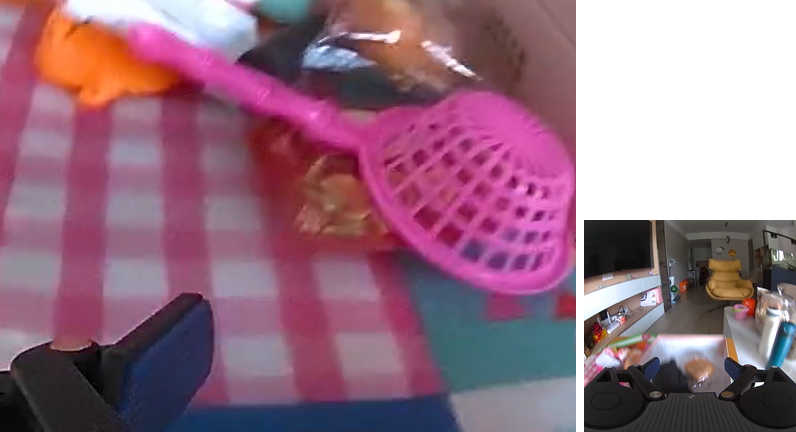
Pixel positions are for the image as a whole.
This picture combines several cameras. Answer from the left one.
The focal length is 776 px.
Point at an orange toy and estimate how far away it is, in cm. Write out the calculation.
Location: (93, 67)
Edges: (77, 103), (120, 38)
Apparent span = √((120 - 77)² + (103 - 38)²) = 78 px
Physical span ≈ 2.8 cm
Depth = focal length × physical span / apparent span = 776 × 2.8 / 78 = 27.9 cm
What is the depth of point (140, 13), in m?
0.256
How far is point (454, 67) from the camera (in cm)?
29.8
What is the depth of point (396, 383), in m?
0.194
